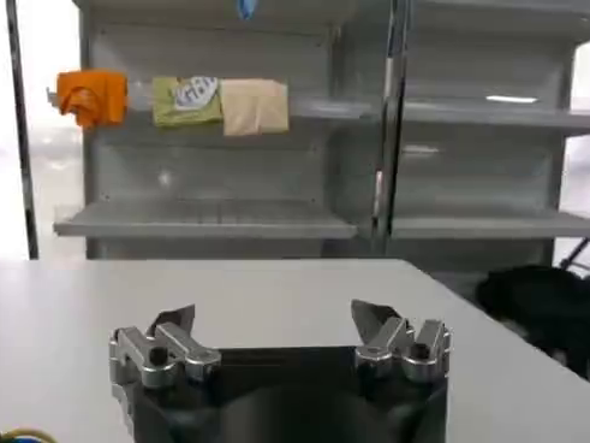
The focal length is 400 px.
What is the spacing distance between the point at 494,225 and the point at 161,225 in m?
1.099

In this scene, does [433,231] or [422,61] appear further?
[422,61]

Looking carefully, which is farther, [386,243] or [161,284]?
[386,243]

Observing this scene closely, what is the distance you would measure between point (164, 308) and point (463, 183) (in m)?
1.516

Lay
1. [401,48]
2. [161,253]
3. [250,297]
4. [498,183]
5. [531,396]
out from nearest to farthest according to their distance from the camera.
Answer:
1. [531,396]
2. [250,297]
3. [401,48]
4. [161,253]
5. [498,183]

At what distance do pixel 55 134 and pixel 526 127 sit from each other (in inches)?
67.47

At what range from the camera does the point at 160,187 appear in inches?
59.01

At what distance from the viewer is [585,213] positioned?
1810 millimetres

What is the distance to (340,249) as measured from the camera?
5.022 ft

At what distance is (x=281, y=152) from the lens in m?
1.542

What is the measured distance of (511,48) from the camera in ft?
5.274

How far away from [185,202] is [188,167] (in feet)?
0.461

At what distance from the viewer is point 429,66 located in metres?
1.553

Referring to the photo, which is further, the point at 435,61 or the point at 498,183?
the point at 498,183

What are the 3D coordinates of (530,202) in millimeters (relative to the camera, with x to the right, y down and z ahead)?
(1001, -78, 1763)

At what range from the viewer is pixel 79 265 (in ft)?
1.944

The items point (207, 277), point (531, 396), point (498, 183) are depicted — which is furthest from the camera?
point (498, 183)

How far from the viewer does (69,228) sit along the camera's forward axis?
43.40 inches

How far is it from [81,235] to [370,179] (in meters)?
0.861

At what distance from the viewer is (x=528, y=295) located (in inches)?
54.16

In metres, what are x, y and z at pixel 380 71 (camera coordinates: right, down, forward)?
(0.233, -0.411, 1.120)

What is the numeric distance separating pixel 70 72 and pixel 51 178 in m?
0.586

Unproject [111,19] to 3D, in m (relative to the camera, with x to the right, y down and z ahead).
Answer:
(-0.659, -0.719, 1.382)
